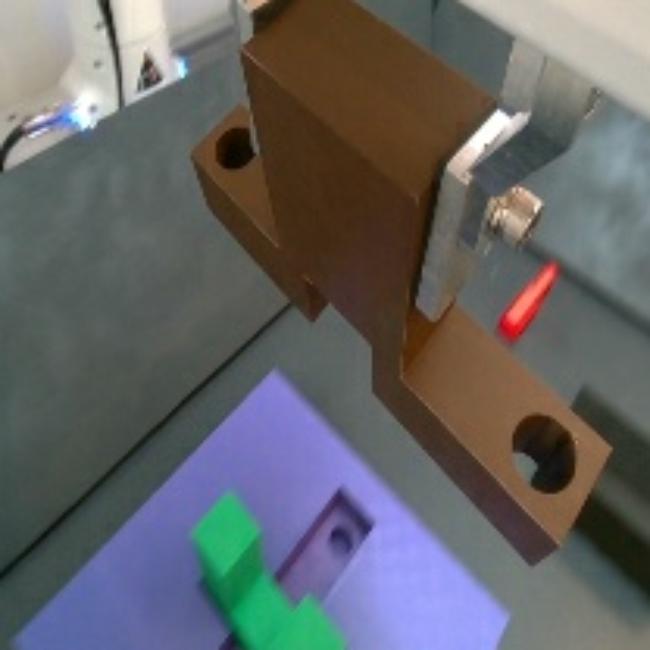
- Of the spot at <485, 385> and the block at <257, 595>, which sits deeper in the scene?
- Probably the block at <257, 595>.
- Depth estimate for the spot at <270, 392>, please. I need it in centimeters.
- The spot at <270, 392> sits about 42.1 centimeters away.
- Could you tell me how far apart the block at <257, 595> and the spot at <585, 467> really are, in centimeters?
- Somewhere around 23.1 centimeters.
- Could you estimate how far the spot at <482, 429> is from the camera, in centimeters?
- 16.7 centimeters, roughly.
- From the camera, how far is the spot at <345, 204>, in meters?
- It's roughly 0.136 meters from the lens.
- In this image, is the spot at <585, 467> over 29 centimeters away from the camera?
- nope
